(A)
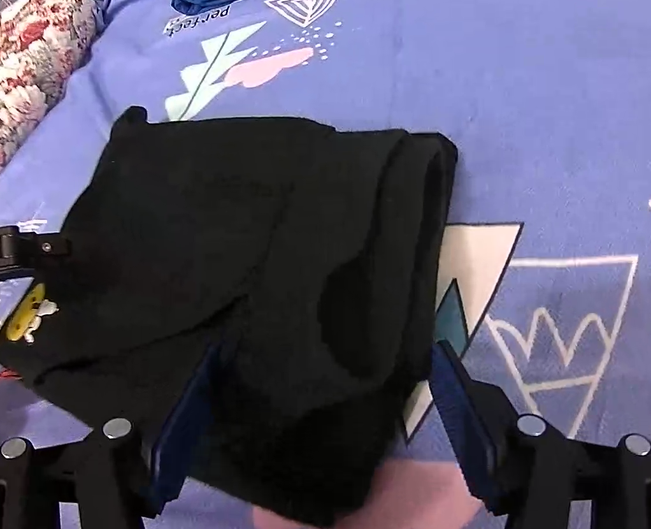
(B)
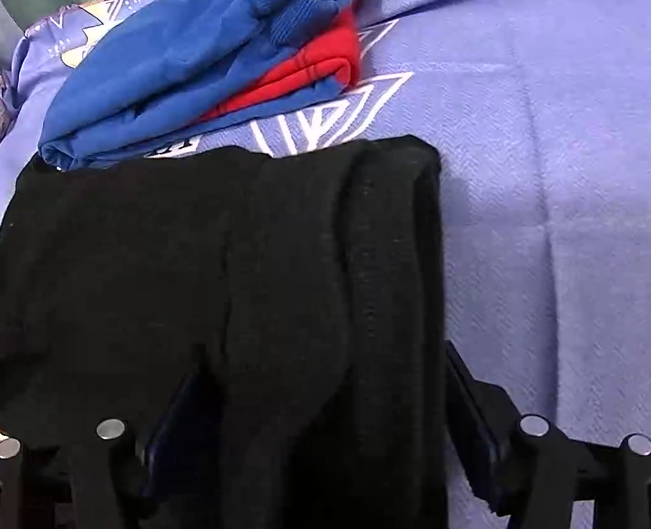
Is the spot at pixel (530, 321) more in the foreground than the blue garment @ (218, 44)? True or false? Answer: true
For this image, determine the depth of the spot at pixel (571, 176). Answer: Estimated at 0.130 m.
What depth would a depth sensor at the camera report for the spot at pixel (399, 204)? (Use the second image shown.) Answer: Estimated at 0.114 m.
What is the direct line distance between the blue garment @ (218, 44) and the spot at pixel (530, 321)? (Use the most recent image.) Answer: My estimate is 0.178 m.
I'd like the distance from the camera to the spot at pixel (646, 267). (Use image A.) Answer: The depth is 0.135 m.
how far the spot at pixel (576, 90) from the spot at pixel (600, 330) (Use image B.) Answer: Around 0.109 m, point to point.
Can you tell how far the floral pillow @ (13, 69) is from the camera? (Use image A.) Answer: Approximately 0.468 m.
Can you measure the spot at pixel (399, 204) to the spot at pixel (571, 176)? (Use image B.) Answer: It's about 0.079 m.
